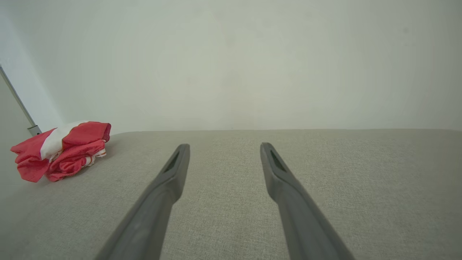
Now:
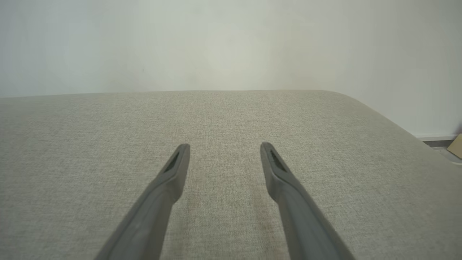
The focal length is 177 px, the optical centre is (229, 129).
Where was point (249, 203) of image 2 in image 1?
[409, 225]
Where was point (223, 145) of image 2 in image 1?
[371, 180]
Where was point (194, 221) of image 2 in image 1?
[372, 230]
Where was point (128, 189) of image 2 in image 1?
[316, 203]
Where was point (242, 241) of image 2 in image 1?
[412, 248]
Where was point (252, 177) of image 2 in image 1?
[405, 207]
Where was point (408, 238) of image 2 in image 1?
out of view
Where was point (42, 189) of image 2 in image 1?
[261, 195]
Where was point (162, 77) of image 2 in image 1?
[276, 115]
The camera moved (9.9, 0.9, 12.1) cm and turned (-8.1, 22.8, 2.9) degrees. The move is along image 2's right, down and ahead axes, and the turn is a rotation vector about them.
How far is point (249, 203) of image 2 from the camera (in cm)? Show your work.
Same point in image 1: (409, 225)
Lens distortion: too large to triangulate
Depth by eye: about 13.8 cm
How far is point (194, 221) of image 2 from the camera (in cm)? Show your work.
Same point in image 1: (372, 230)
Lens distortion: too large to triangulate
Depth by eye: about 12.5 cm
